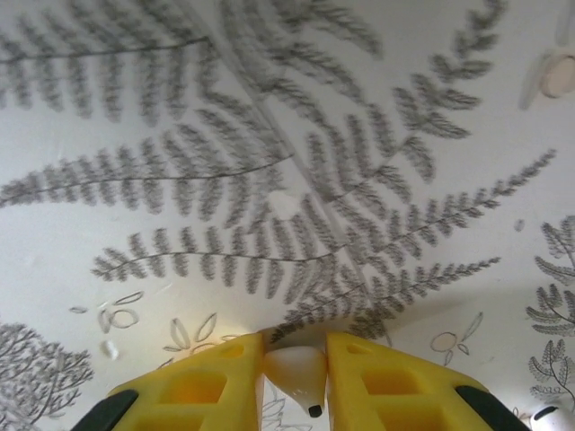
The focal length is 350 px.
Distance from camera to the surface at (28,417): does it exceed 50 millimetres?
Yes.
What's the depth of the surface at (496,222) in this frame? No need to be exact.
Approx. 81 millimetres.
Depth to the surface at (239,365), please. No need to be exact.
Approx. 72 millimetres.
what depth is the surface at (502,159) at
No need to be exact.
Approx. 73 millimetres.
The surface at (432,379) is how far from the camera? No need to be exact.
Approx. 65 millimetres.
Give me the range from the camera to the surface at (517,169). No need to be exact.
Approx. 74 millimetres.
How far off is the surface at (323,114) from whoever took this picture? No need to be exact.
Approx. 63 millimetres.
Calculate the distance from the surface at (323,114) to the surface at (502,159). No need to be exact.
Approx. 40 millimetres.
